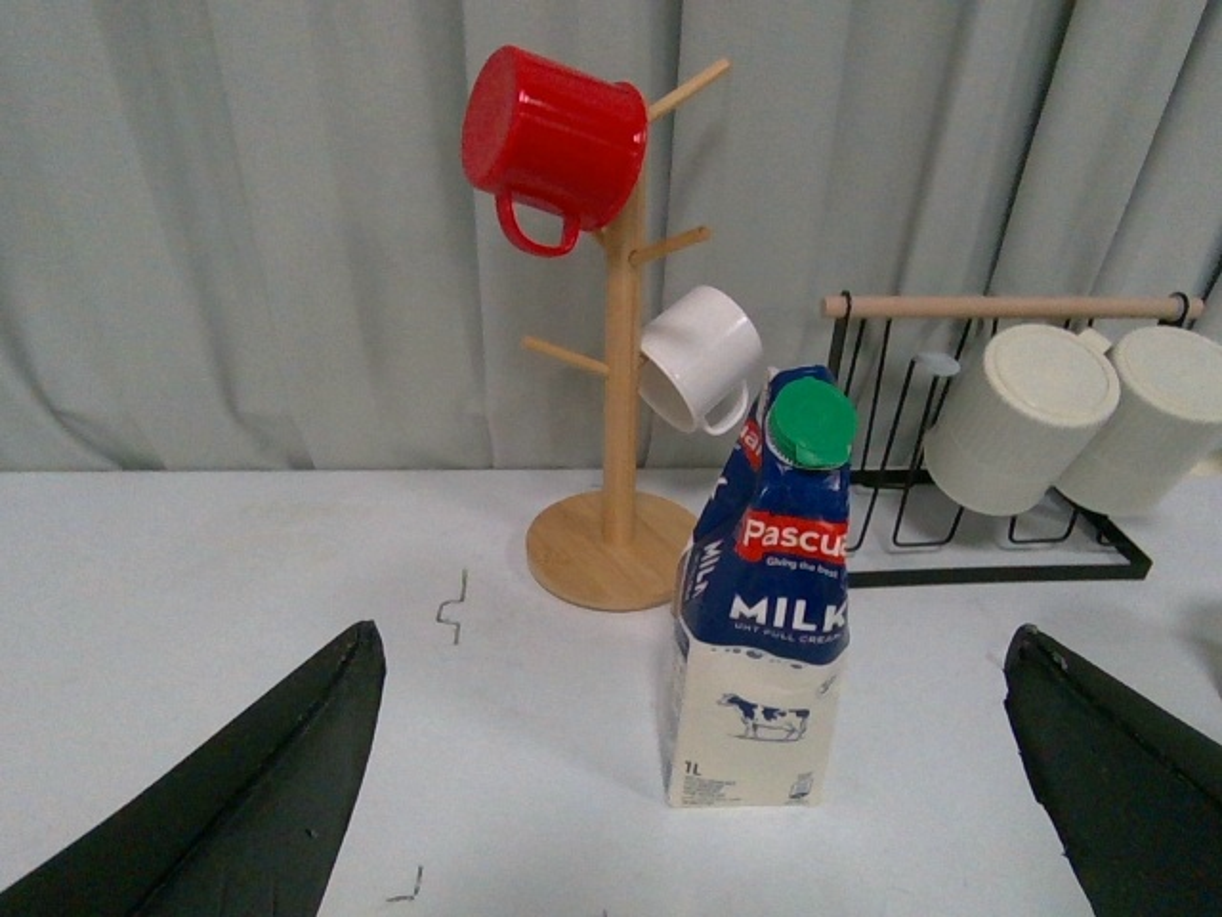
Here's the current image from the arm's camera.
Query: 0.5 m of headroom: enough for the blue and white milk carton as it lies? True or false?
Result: True
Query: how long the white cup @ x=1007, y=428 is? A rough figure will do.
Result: Approx. 0.12 m
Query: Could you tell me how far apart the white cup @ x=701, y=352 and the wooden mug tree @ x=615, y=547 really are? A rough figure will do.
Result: Approx. 0.14 m
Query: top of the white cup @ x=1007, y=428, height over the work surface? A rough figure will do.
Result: Approx. 0.17 m
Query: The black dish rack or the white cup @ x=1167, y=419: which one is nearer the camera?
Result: The white cup
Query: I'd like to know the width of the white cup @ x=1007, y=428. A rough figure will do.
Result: Approx. 0.07 m
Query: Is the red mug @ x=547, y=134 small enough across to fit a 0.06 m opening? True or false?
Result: False
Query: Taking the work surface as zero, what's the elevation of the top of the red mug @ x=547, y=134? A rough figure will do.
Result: Approx. 0.30 m
